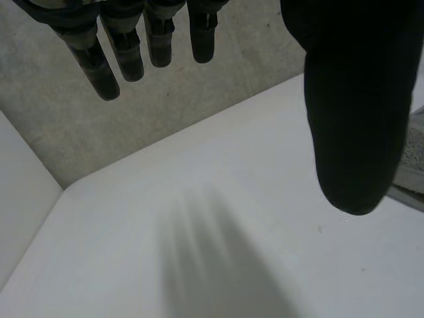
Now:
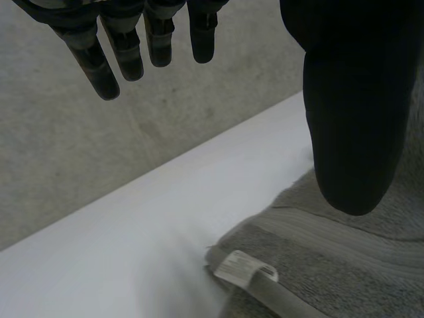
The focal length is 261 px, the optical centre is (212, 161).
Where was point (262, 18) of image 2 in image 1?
out of view
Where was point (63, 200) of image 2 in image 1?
[171, 119]
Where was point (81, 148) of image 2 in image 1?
[188, 71]
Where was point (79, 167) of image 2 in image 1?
[185, 90]
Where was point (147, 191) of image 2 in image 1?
[248, 115]
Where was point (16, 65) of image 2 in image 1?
out of view
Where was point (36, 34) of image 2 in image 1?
out of view
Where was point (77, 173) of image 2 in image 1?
[184, 95]
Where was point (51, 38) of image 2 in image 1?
out of view
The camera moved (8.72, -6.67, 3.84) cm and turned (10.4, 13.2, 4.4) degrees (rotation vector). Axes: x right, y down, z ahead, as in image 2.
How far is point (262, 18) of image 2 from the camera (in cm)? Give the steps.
Match in image 1: out of view, so can't triangulate
Estimated depth ≈ 79.0 cm
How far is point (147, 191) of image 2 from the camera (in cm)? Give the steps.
Match in image 1: (248, 115)
Lens distortion: small
Corrected for the turn = (248, 115) rotated by (-10.4, -13.2, -4.4) degrees = (186, 163)
Disparity in x = 186 − 147 = 39 px
Pixels from centre = 186 − 212 = -26 px
Depth = (focal length × move right − pixels from centre × move ahead) / disparity = (261 × 8.72 − (-26) × 3.84) / 39 = (2275.92 − (-99.84)) / 39 = 2375.76 / 39 = 60.9 cm
